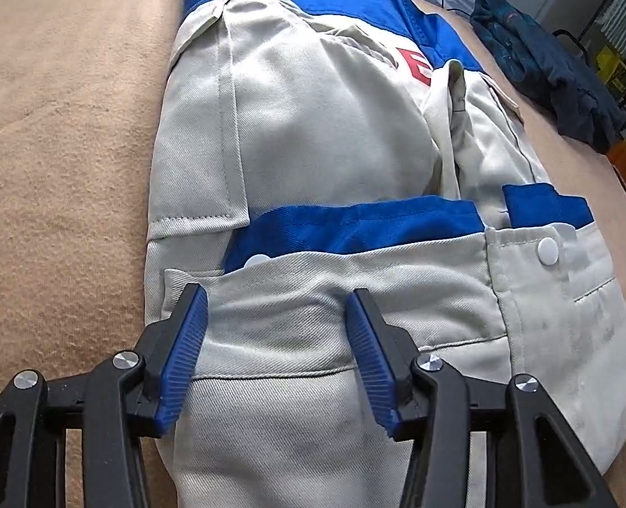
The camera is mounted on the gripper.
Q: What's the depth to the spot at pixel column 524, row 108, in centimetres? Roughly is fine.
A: about 35 centimetres
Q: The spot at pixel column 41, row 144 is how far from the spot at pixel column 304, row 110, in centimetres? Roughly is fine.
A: about 14 centimetres
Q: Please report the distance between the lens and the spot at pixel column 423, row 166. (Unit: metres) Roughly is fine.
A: about 0.17 metres
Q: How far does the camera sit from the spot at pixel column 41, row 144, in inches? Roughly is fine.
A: about 5 inches
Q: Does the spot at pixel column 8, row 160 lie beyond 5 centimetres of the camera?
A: yes
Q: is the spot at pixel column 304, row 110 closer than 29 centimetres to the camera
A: yes
